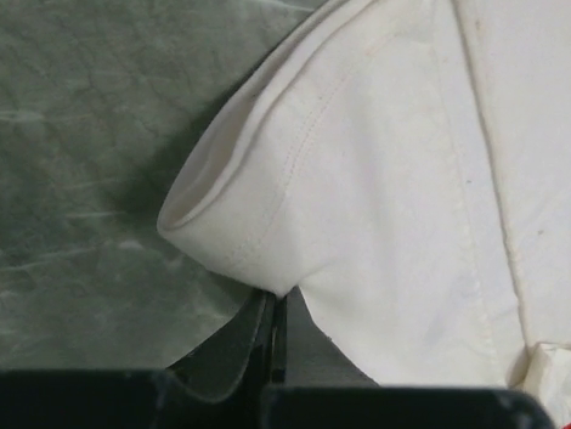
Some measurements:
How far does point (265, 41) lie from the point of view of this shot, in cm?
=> 15 cm.
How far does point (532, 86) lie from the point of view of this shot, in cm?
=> 25 cm.
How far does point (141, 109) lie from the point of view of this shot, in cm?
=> 14 cm.
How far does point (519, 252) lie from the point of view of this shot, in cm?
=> 29 cm.
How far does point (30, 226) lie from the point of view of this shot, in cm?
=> 14 cm.
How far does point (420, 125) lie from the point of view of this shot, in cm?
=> 20 cm.
